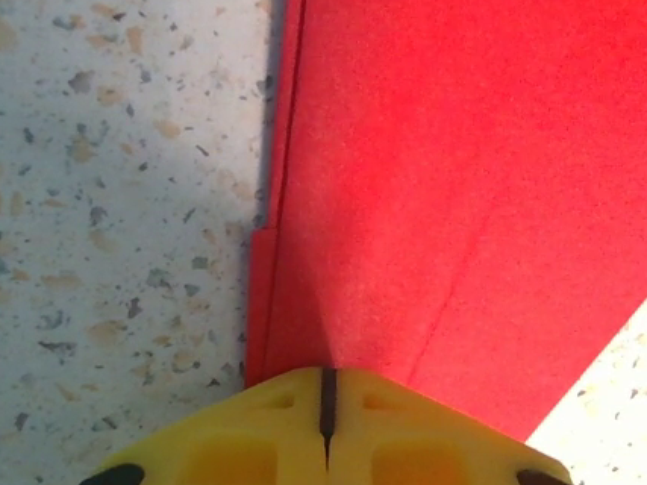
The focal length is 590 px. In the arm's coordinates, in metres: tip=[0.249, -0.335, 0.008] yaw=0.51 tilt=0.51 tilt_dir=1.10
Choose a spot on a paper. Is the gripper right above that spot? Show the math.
Paper: at (503, 126)
Going straight down, the gripper lands at: (323, 396)
Error right in the image ≈ 0.032 m
Error up in the image ≈ 0.043 m
Image right, in the arm's axes = (cos(yaw), sin(yaw)) = (cos(0.51), sin(0.51)) = (0.873, 0.488)
Image up, in the arm's axes = (-sin(yaw), cos(yaw)) = (-0.488, 0.873)
Move = error right · image right + error up · image up = 0.032 · (0.873, 0.488) + 0.043 · (-0.488, 0.873) = (0.007, 0.053) m
New position = tip + move = (0.249, -0.335) + (0.007, 0.053) = (0.256, -0.282) m
Distance to move = √(0.007² + 0.053²) = 0.053 m
Lined up (within 0.02 m)? 0.053 ≥ 0.02, so no
